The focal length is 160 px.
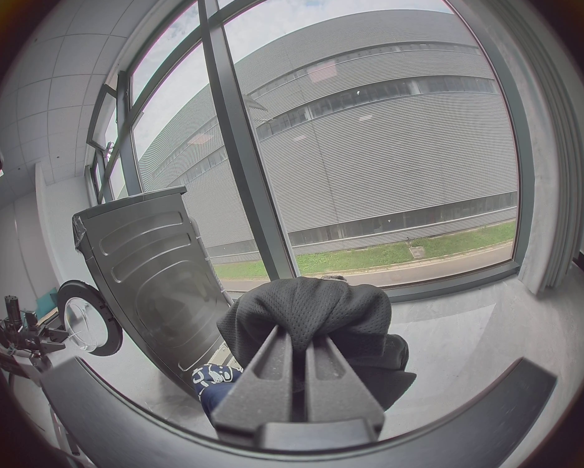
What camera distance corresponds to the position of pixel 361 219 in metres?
0.735

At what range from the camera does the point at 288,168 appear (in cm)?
76.1

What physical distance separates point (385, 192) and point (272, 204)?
0.561 metres

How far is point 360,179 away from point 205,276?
2.539 feet

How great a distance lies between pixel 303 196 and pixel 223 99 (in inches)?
24.64

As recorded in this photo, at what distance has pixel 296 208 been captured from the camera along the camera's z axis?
0.826 meters

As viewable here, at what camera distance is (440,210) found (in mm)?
582

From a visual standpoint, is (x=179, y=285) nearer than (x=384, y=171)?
Yes

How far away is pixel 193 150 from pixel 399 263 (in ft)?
4.615

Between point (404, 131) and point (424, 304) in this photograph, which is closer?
point (404, 131)

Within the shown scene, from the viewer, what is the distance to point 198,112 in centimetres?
77.7

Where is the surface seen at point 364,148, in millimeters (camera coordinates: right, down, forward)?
(314, -368, 613)

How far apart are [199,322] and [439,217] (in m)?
1.123

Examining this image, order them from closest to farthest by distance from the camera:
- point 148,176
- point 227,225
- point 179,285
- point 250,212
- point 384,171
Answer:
point 179,285 → point 384,171 → point 250,212 → point 227,225 → point 148,176

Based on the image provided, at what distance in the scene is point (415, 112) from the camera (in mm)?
476

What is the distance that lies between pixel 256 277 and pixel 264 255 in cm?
33.4

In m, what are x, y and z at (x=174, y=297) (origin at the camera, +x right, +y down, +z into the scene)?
(-0.400, 0.218, 0.457)

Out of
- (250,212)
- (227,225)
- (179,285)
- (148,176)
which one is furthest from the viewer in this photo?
(148,176)

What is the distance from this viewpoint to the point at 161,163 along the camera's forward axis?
1.052 m

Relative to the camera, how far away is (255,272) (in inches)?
41.99

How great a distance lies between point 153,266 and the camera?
0.415m

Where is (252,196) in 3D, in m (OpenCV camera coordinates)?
(-0.183, -0.176, 0.739)

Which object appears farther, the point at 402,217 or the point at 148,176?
the point at 148,176
